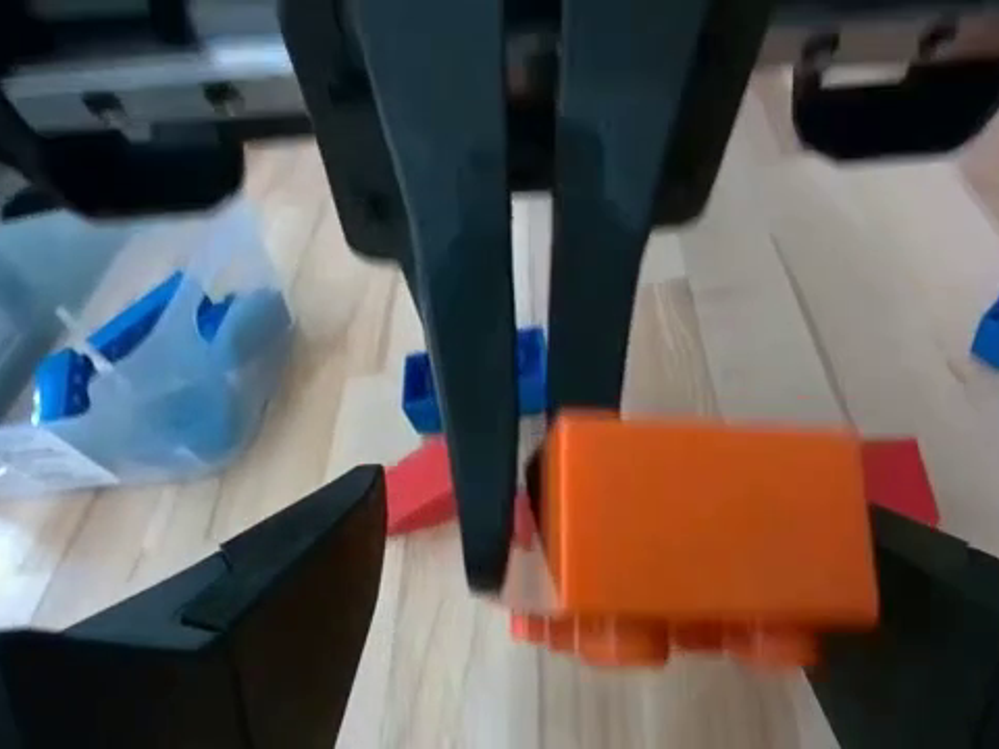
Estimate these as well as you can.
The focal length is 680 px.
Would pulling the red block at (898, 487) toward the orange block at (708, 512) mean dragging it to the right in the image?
No.
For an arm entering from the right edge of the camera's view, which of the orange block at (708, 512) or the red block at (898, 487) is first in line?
The red block.
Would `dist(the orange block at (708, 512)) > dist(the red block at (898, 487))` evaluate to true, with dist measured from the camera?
No.
